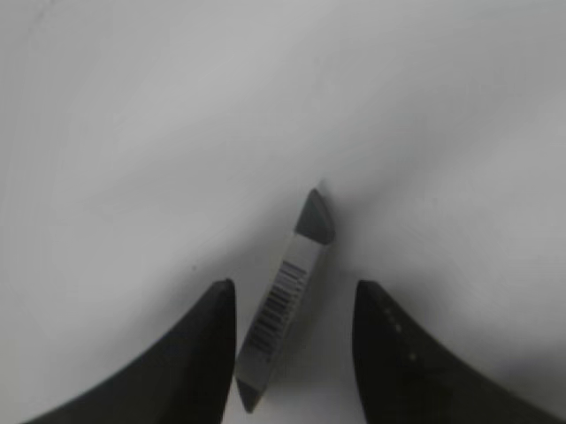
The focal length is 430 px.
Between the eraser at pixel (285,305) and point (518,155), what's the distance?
That's roughly 7.7 centimeters.
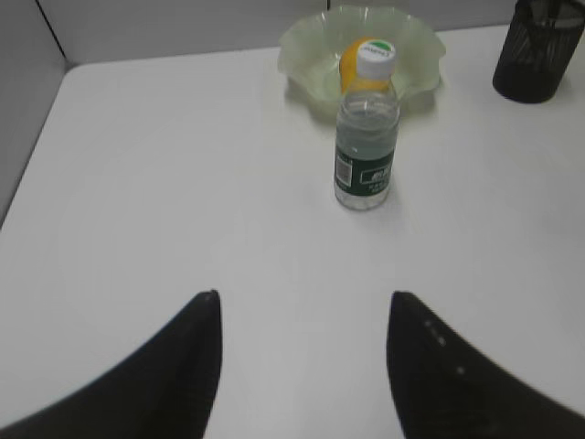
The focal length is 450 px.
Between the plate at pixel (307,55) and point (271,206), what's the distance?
That's roughly 25.0 centimeters.
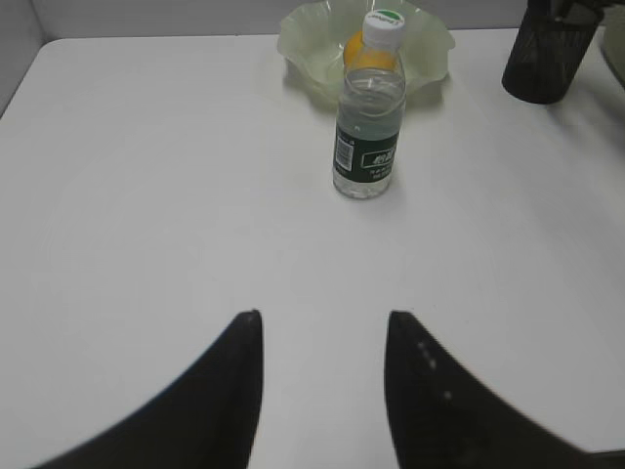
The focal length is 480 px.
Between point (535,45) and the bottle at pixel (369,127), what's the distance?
That's roughly 27.4 centimeters.
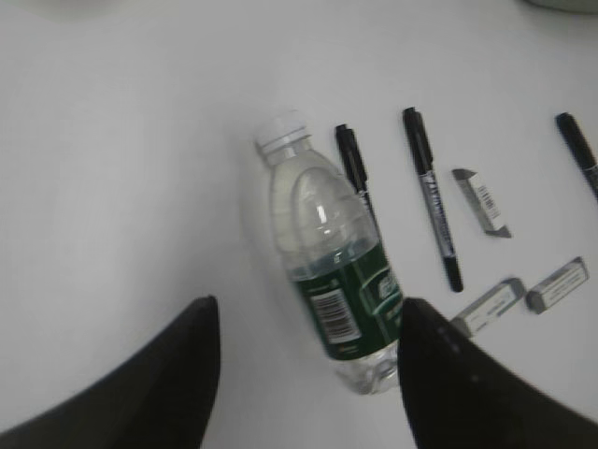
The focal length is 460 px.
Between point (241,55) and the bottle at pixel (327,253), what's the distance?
That's roughly 14.1 centimeters.
